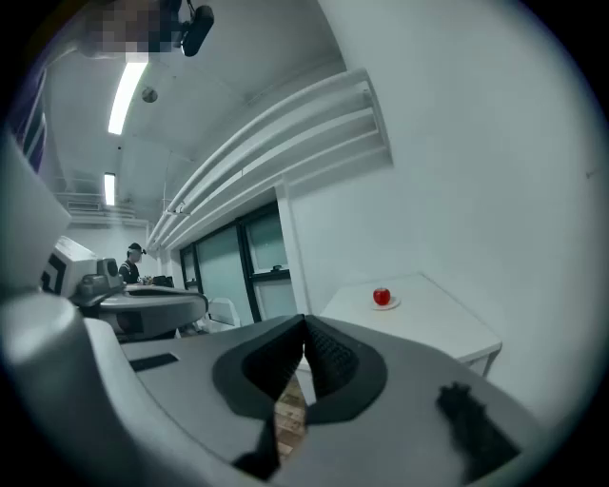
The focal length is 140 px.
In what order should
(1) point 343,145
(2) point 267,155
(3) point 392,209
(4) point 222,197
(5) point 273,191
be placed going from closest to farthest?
(3) point 392,209
(1) point 343,145
(2) point 267,155
(5) point 273,191
(4) point 222,197

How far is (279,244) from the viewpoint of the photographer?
1.64 metres

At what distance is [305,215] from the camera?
1187 millimetres

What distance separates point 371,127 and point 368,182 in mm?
505

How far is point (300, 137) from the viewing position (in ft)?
3.46

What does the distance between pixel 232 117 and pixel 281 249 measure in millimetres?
1842

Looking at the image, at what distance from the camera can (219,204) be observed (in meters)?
1.70

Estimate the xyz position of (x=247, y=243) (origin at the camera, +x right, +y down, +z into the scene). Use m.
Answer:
(-0.775, 0.000, 1.824)

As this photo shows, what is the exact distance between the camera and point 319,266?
1.14m

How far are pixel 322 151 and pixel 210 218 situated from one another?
1.64m

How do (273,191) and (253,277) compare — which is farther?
(253,277)

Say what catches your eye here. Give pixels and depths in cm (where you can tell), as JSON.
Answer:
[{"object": "apple", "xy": [381, 298], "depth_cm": 58.0}, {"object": "counter", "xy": [439, 322]}]

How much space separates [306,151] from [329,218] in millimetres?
660

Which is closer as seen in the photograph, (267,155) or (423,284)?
(423,284)

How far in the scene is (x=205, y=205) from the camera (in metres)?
1.67

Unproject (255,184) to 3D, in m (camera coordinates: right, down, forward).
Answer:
(-0.541, -0.628, 1.417)

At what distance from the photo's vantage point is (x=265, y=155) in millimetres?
1199

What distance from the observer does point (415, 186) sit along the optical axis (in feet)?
2.20
